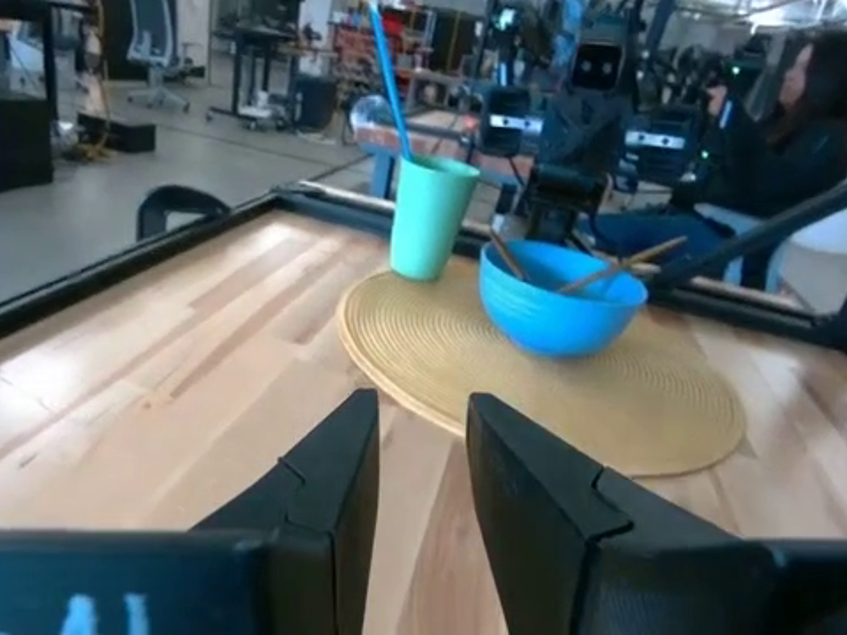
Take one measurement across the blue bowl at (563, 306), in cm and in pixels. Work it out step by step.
Actual span ≈ 13.2 cm
Edges: (479, 279), (628, 323)
Apparent span = √((628 - 479)² + (323 - 279)²) = 155 px
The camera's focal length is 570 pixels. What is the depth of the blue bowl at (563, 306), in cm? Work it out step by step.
Distance = focal length · actual span / apparent span = 570 · 13.2 / 155 = 48.5 cm
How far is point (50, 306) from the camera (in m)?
0.449
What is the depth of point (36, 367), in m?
0.384
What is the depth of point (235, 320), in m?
0.494
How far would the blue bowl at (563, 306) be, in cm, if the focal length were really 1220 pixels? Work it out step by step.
Distance = focal length · actual span / apparent span = 1220 · 13.2 / 155 = 103.9 cm
